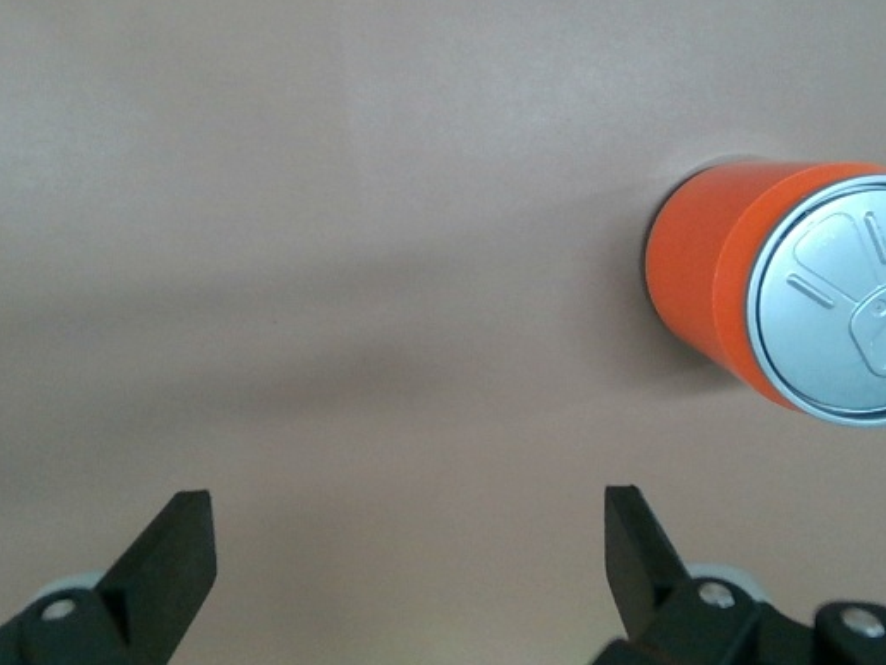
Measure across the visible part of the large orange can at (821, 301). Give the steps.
Physical span ≈ 16.6 cm
Opposite edges: (818, 417), (825, 164)
Span in pixels = √((825 − 818)² + (417 − 164)²) = 253 px
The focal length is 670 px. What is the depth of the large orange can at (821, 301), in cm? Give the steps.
Depth = focal length × physical span ÷ span in pixels = 670 × 16.6 ÷ 253 = 44.0 cm
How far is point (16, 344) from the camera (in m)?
0.639
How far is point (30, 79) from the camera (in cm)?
60.1
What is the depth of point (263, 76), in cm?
59.9
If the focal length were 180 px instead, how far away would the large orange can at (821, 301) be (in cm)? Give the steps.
Depth = focal length × physical span ÷ span in pixels = 180 × 16.6 ÷ 253 = 11.8 cm
